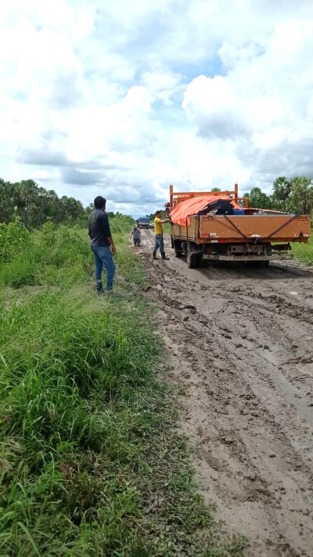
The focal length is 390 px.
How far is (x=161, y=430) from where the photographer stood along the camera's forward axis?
3086 mm

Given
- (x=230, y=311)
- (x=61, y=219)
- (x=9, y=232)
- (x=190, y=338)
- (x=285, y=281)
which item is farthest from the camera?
(x=61, y=219)

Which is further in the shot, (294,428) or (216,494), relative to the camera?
(294,428)

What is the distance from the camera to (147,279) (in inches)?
392

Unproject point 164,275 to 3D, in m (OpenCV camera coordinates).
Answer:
(0.23, -0.08, 10.68)

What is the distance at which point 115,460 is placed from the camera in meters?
2.65

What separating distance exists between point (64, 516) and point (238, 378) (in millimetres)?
2468

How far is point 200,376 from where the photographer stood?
4.14 m

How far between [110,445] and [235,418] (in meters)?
1.16

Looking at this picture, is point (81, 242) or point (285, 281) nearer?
point (285, 281)

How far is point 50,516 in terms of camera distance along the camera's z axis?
6.68 ft

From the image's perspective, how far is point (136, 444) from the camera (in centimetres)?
286

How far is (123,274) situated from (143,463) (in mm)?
7816

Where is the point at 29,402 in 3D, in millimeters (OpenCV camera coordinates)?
(-891, 869, 2715)

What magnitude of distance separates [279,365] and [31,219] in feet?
182

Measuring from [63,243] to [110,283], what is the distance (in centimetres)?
539

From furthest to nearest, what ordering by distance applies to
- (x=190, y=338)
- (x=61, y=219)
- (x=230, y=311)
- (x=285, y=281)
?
(x=61, y=219) → (x=285, y=281) → (x=230, y=311) → (x=190, y=338)

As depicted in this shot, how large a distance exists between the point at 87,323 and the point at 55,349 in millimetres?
719

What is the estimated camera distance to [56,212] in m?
64.4

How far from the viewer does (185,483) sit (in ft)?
8.22

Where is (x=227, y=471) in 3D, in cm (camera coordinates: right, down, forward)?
(50, 134, 269)

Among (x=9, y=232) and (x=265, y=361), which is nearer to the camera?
(x=265, y=361)

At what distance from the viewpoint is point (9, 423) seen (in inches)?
99.4
